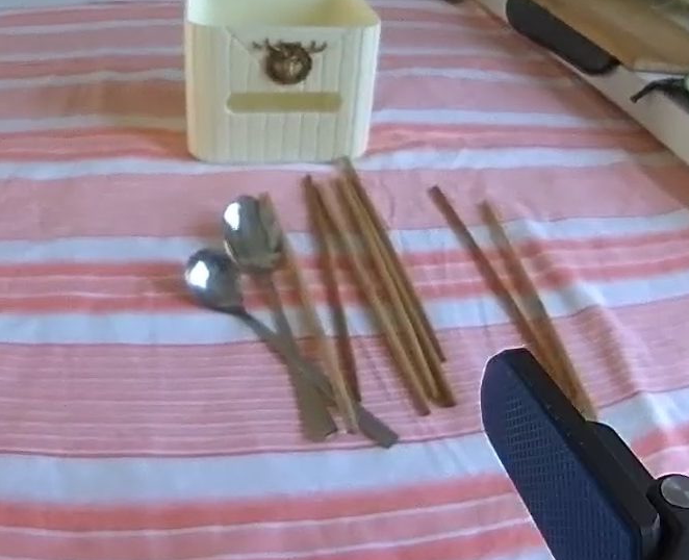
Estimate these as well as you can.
the spot at pixel (46, 49) z-depth (centimetres) = 69
foreground pick, the spot at pixel (459, 442) vs the spot at pixel (608, 181) = spot at pixel (459, 442)
depth to the spot at pixel (99, 436) (centimetres) = 32
closer to viewer the spot at pixel (28, 426) vs the spot at pixel (53, 88) = spot at pixel (28, 426)
